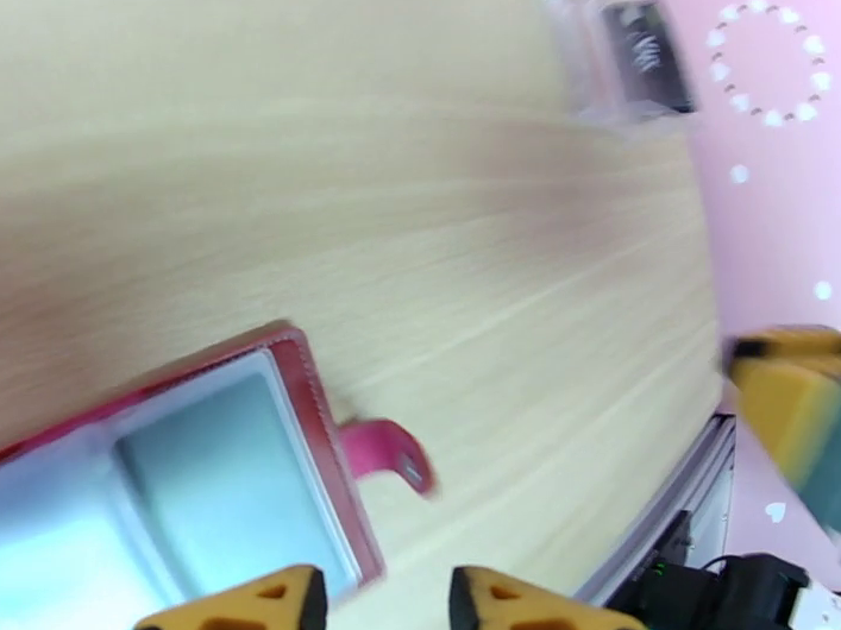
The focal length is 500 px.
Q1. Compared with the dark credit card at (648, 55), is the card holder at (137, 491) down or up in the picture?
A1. down

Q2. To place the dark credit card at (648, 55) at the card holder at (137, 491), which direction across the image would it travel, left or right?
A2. left

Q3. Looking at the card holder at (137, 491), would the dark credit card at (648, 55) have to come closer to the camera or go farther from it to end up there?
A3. closer

